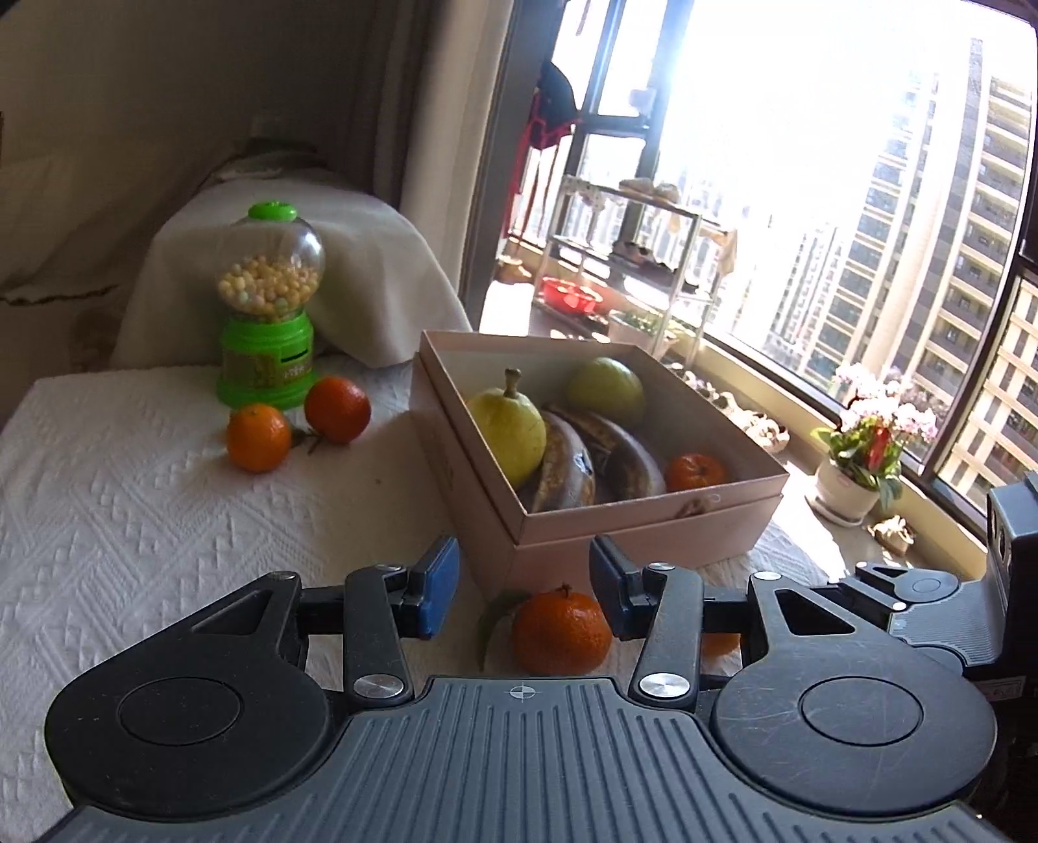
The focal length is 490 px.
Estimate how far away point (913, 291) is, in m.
1.463
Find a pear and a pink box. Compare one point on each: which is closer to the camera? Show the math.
Pear: at (506, 427), depth ≈ 27.9 cm
Pink box: at (649, 519), depth ≈ 23.3 cm
Compare the depths: 23.3 < 27.9
Answer: pink box
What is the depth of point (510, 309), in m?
2.537
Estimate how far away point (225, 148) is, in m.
0.694
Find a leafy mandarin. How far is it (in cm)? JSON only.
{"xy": [562, 629], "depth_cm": 18.9}
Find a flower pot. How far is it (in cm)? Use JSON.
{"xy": [850, 493], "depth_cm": 134.0}
